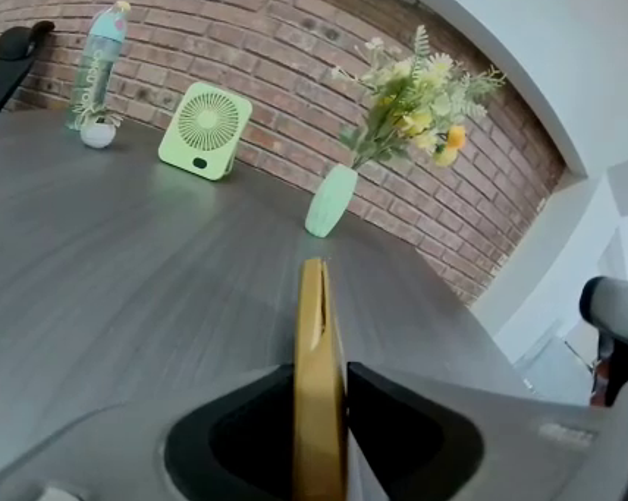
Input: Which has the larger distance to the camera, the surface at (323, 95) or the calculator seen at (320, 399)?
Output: surface at (323, 95)
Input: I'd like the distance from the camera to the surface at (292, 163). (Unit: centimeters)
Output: 63.4
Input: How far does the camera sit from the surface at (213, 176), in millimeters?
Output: 380
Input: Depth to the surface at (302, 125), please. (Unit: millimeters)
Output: 587
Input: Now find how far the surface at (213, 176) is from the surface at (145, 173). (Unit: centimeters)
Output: 11.7
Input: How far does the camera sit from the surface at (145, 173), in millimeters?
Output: 293
